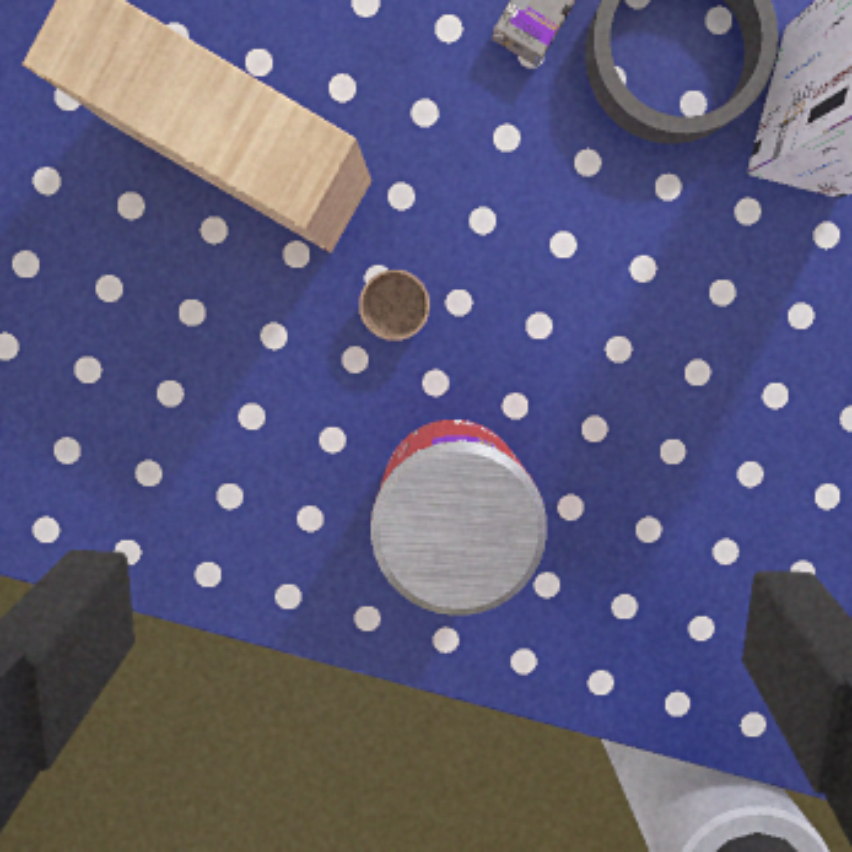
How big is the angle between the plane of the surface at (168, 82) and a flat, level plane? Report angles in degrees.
Approximately 0°.
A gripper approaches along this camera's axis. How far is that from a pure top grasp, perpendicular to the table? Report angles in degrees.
Approximately 6°.
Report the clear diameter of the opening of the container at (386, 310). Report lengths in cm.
Approximately 3.3 centimetres.
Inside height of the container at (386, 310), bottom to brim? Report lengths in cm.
Approximately 1.8 centimetres.
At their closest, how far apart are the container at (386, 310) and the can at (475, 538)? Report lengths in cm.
Approximately 4.6 centimetres.
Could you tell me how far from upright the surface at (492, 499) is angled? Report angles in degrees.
Approximately 90°.
